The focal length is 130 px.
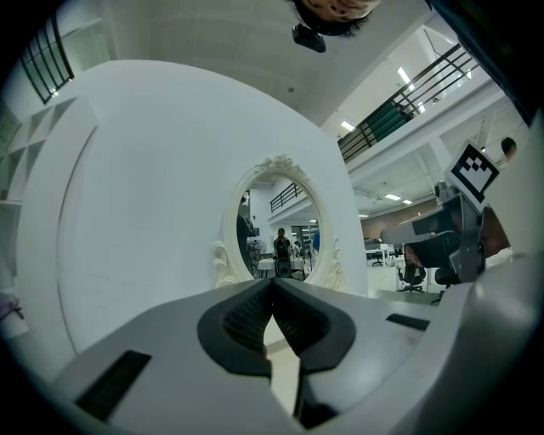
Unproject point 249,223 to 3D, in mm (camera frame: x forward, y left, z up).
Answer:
(568, 104, -30)

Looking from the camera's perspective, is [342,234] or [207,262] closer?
[207,262]

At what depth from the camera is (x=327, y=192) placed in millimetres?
814

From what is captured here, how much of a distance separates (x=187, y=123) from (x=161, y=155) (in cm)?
24.5

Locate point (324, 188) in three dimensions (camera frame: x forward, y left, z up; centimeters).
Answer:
(80.8, -34.3, 18.9)

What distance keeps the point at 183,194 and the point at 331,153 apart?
112.6 cm

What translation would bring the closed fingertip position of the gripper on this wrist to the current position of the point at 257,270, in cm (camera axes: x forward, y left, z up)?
(41.4, 7.5, -18.0)

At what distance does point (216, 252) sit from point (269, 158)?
0.51 metres

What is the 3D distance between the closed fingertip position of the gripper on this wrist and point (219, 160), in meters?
0.62

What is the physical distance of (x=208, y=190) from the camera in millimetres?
518

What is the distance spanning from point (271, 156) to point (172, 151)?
51.9 cm

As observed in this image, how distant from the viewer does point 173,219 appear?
0.45 meters

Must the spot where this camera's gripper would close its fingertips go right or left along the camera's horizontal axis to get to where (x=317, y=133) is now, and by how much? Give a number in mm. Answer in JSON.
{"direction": "right", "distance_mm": 385}

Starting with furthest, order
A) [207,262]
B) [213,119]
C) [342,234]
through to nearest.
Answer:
[342,234]
[213,119]
[207,262]

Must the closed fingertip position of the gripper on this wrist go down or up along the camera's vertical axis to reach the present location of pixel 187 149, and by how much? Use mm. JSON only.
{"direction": "up", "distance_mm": 386}

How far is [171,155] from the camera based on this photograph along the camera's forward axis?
48.7 centimetres

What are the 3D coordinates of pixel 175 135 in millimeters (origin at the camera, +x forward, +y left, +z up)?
(507, 507, 424)

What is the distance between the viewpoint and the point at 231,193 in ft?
1.81

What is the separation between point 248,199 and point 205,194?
0.638 feet

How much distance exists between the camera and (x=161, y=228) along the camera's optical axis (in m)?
0.42

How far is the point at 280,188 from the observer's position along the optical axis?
0.69m

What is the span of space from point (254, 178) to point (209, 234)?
1.032 ft

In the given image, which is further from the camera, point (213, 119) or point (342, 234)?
point (342, 234)

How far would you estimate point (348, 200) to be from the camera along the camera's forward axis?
2.981 feet

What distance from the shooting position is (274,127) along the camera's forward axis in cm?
76.3

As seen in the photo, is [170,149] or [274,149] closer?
[170,149]

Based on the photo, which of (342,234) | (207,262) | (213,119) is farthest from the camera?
(342,234)
